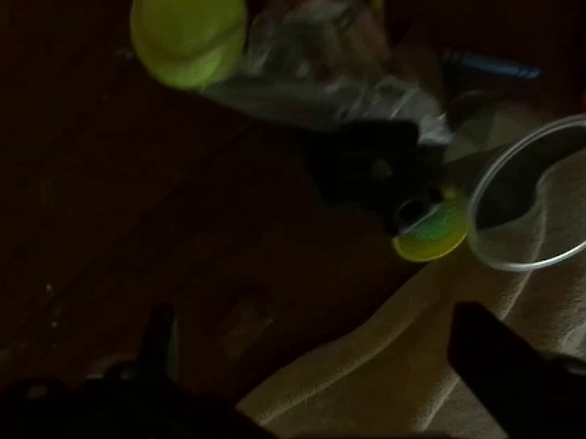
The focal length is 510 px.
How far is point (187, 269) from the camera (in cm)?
41.8
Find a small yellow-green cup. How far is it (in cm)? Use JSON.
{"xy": [429, 240], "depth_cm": 38.2}
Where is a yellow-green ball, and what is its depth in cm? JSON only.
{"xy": [190, 42], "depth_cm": 26.1}
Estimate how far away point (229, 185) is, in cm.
37.9
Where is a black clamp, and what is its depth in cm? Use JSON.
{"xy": [364, 162], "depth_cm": 29.5}
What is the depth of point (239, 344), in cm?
44.0
